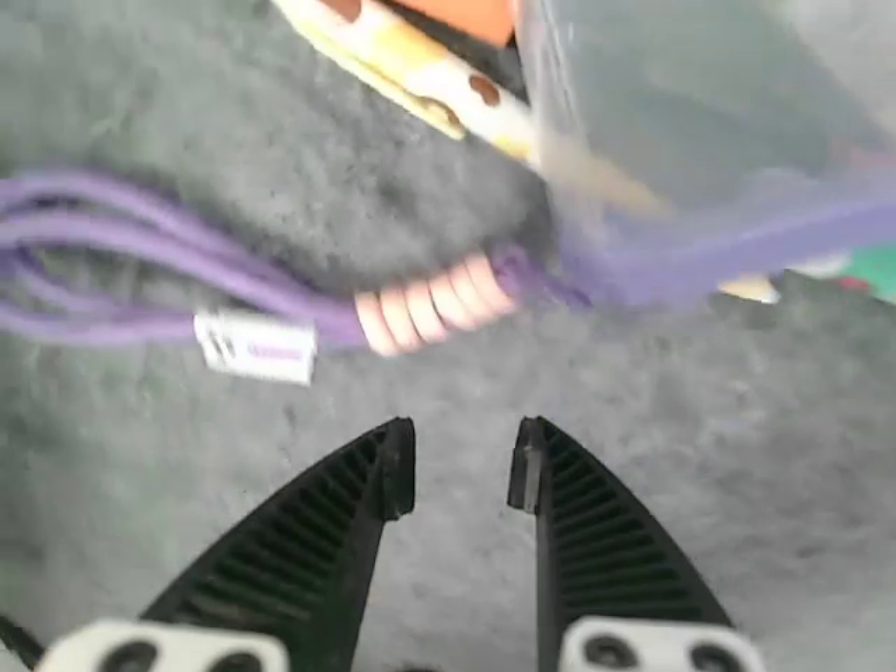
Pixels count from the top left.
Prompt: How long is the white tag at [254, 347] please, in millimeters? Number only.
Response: 32

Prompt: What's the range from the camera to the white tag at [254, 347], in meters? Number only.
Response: 0.172

